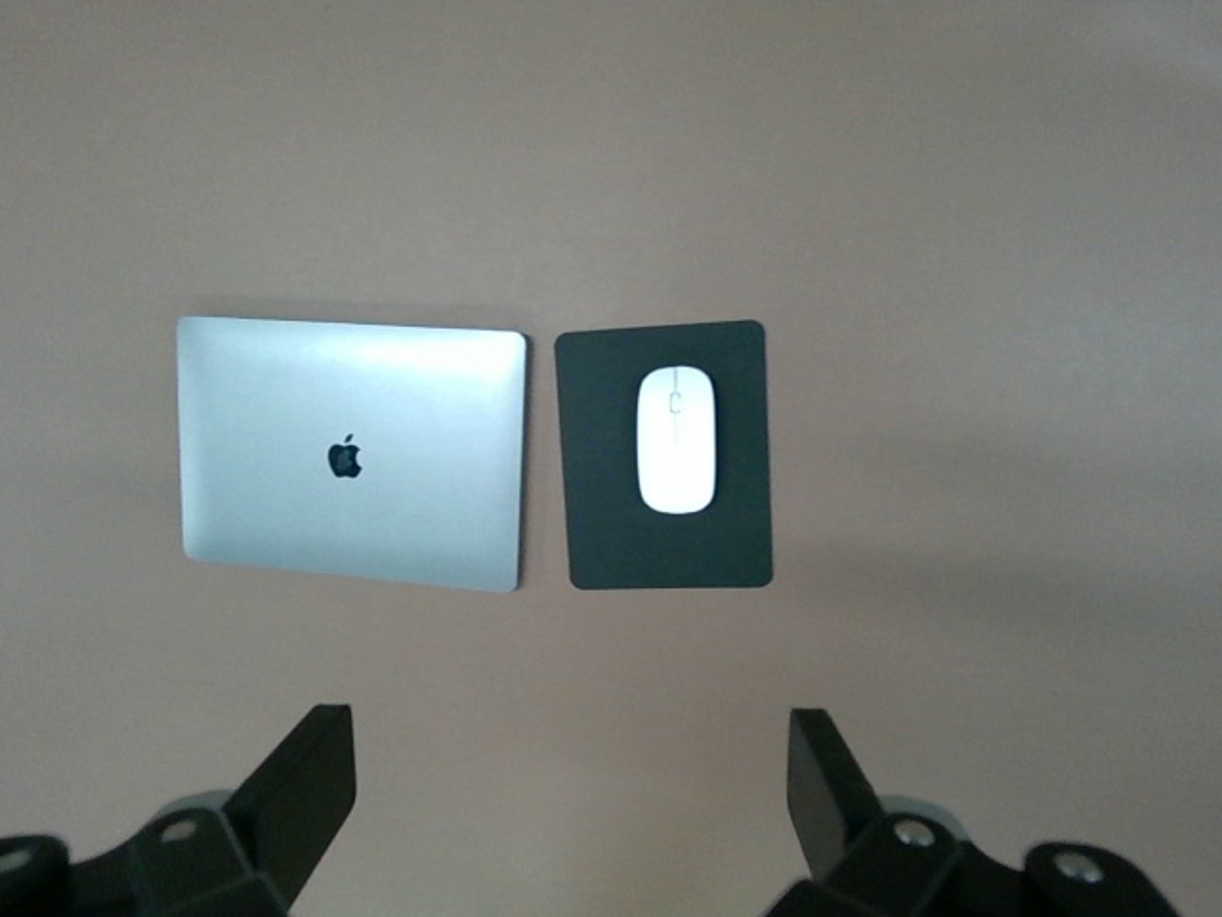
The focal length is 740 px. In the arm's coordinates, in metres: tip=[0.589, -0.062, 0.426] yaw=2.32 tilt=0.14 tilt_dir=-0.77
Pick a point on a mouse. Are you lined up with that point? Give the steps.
Mouse: pixel (676, 405)
Where the gripper would land: (678, 495)
Offset right in the picture ≈ 0.000 m
Offset up in the picture ≈ 0.069 m
Picture right, in the arm's axes = (cos(yaw), sin(yaw)) = (cos(2.32), sin(2.32)) = (-0.681, 0.732)
Picture up, in the arm's axes = (-sin(yaw), cos(yaw)) = (-0.732, -0.681)
Move = offset right × picture right + offset up × picture up = 0.000 × (-0.681, 0.732) + 0.069 × (-0.732, -0.681) = (-0.051, -0.047) m
Goal = tip + move = (0.589, -0.062) + (-0.051, -0.047) = (0.538, -0.109) m
Length of the move = √((-0.051)² + (-0.047)²) = 0.069 m
Lined up (within 0.02 m)? 0.069 ≥ 0.02, so no
